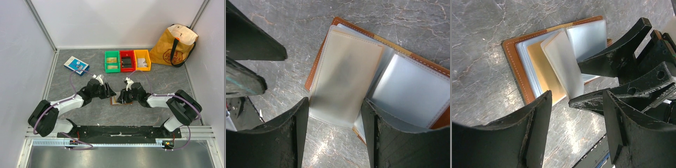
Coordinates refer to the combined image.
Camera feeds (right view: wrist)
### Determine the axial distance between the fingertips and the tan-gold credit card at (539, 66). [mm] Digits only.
50

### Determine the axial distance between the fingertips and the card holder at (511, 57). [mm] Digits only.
44

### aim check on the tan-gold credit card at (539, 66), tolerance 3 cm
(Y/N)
N.

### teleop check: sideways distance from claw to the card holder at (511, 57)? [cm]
7.4 left

